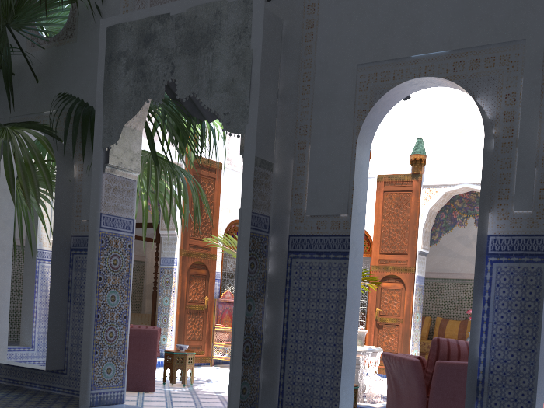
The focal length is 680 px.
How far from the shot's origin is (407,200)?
8.40 metres

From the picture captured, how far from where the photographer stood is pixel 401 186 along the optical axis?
847 centimetres

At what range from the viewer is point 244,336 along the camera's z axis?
12.0 ft

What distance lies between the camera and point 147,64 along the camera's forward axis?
4.22 m

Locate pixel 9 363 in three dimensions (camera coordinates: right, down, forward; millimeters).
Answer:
(-1897, 1148, 4914)

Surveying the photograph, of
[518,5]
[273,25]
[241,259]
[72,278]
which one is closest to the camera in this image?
[518,5]

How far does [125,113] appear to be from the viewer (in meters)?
4.28

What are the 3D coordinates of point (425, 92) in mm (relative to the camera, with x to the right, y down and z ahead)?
(1878, -1341, 8594)

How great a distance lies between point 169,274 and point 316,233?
4.74m

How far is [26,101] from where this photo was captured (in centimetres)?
533

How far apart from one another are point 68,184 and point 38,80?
892mm

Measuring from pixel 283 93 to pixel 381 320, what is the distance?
4.93 m

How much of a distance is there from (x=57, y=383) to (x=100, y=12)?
2.55 meters

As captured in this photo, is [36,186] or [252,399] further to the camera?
[36,186]

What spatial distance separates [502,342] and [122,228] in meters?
2.50

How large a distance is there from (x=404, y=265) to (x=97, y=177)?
15.9 feet

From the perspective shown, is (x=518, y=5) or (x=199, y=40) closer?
(x=518, y=5)

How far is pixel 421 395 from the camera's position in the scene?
381 cm

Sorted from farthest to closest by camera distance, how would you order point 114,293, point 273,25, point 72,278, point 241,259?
point 72,278 → point 114,293 → point 273,25 → point 241,259

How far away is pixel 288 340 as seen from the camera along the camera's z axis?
369 cm

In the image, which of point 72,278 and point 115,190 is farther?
point 72,278

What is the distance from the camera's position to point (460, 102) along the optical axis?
830cm

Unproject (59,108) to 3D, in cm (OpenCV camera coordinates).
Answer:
(-149, -65, 510)
